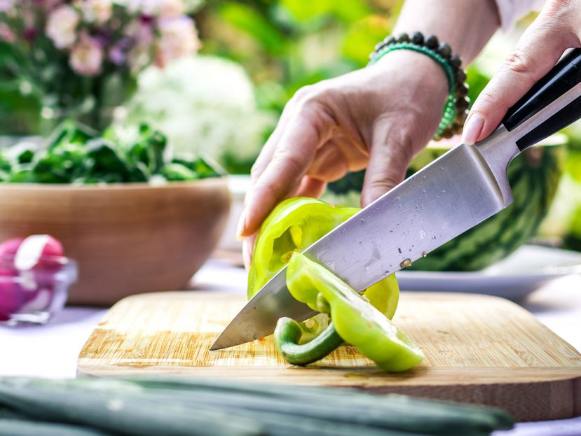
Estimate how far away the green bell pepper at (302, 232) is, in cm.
115.5
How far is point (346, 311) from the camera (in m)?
0.938
